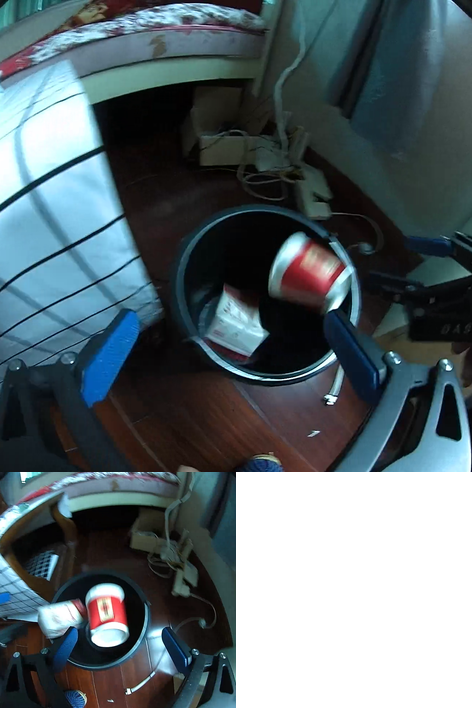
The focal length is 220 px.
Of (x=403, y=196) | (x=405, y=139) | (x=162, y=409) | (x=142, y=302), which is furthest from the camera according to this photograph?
(x=403, y=196)

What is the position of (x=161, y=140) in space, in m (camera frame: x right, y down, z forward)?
(-0.294, -0.388, 0.806)

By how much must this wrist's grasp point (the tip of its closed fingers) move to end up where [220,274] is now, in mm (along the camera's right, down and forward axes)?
(-25, 31, 291)

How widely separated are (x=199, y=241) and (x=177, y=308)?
9.7cm

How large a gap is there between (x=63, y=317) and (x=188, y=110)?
0.923 meters

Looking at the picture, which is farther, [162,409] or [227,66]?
[227,66]

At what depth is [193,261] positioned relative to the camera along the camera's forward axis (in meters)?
0.294

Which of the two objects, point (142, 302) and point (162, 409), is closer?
point (142, 302)

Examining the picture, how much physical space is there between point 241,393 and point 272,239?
1.026 feet

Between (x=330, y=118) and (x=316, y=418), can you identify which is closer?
(x=316, y=418)

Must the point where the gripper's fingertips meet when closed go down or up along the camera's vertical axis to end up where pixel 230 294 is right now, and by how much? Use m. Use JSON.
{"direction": "down", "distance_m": 0.059}

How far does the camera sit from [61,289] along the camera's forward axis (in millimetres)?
100

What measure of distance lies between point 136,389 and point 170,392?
7.0 cm

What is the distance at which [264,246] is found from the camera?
38.0 cm

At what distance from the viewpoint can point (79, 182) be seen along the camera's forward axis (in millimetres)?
71

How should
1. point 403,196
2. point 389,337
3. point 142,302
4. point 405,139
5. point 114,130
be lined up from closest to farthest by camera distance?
1. point 142,302
2. point 405,139
3. point 389,337
4. point 403,196
5. point 114,130

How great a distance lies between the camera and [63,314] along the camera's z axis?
0.115 metres

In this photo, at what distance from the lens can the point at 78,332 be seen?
0.477ft

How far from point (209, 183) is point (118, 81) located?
1.447ft

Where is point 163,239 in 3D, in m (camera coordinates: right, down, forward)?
(-0.184, 0.007, 0.547)

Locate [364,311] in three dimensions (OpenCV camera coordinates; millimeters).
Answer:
(354, 202, 508)

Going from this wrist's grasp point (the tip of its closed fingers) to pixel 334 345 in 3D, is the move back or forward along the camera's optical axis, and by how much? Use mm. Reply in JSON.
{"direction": "back", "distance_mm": 40}

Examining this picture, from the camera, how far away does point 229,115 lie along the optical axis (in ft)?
2.730

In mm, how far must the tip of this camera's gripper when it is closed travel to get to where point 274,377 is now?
121

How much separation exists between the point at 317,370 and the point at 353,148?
0.714m

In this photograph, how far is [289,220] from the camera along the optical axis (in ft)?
1.066

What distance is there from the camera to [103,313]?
0.499ft
